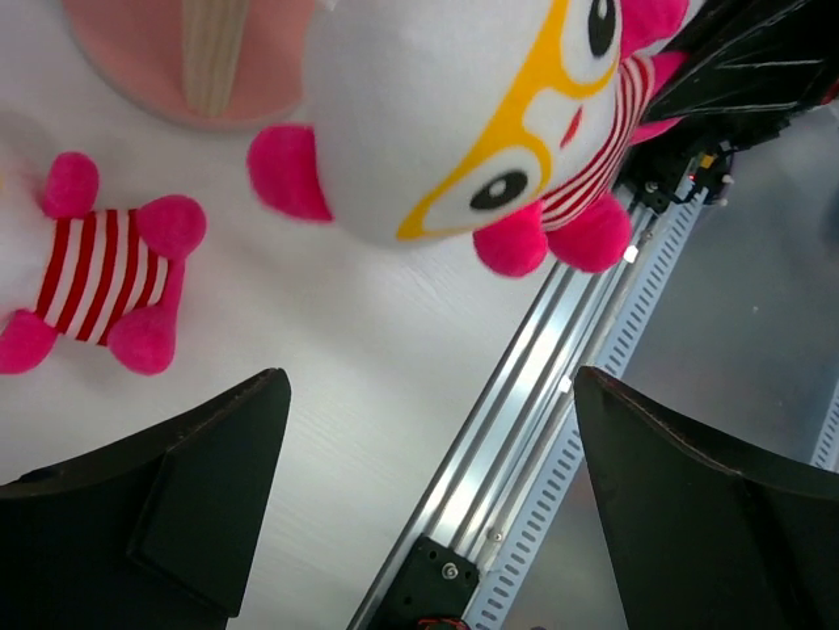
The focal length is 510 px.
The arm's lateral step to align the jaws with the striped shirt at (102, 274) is 18.6 cm left.
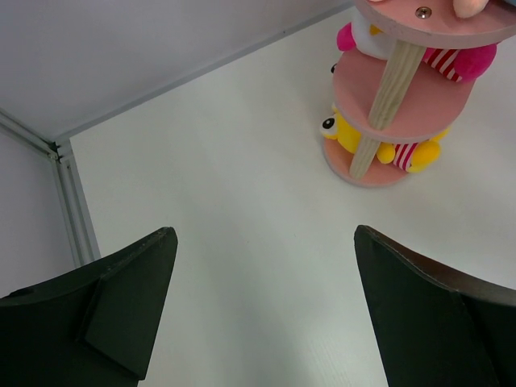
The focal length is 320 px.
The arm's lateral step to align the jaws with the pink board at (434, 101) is 22.1 cm right.
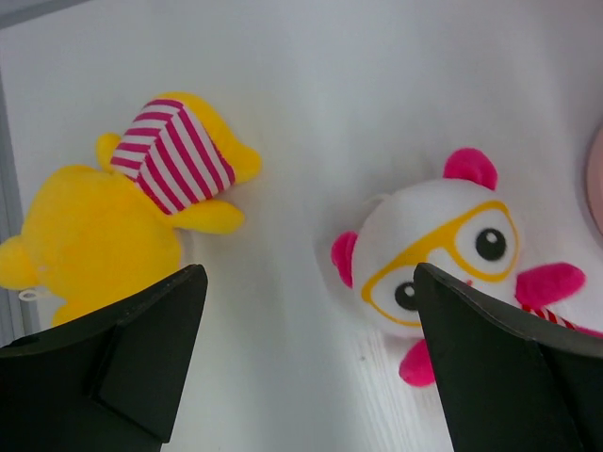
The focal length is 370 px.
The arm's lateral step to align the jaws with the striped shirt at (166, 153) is 9.8 cm left.
